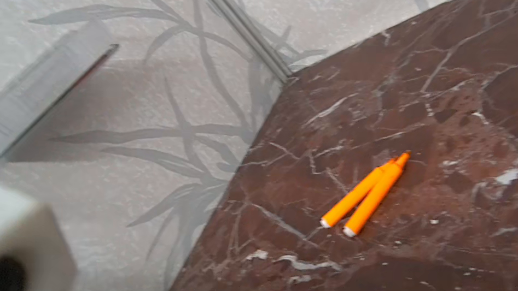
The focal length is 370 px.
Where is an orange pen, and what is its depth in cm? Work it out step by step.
Location: (393, 168)
Edge pixels: (345, 234), (403, 153)
Size in the image = sqrt((403 - 345)^2 + (234 - 153)^2) = 100 px
True size: about 11.7 cm
Distance = focal length * true size / size in the image = 370 * 11.7 / 100 = 43.3 cm
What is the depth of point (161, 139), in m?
0.77
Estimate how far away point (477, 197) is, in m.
0.36
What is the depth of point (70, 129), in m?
0.66
